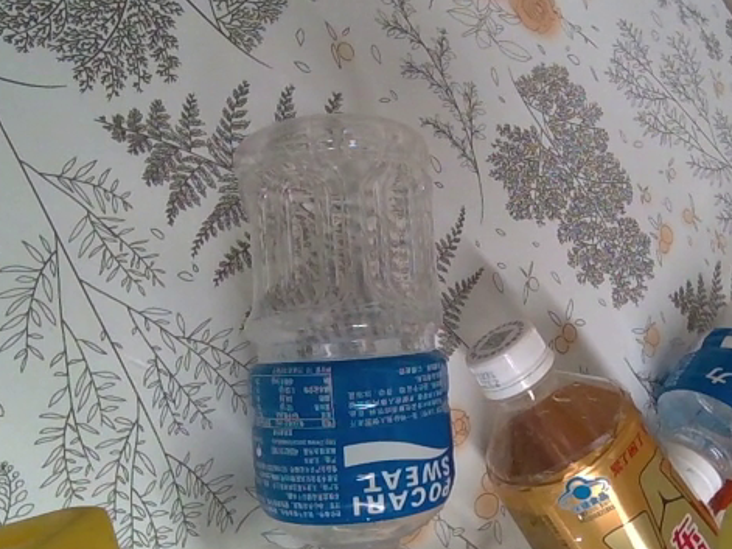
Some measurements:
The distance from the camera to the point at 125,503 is 193mm.
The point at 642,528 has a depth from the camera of 207mm.
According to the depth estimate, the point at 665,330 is 320mm from the camera.
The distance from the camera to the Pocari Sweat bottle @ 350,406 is 165mm.
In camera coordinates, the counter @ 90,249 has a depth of 201mm.
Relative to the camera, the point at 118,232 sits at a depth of 205mm.
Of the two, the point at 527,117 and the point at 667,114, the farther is the point at 667,114.
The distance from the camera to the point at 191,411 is 207mm.
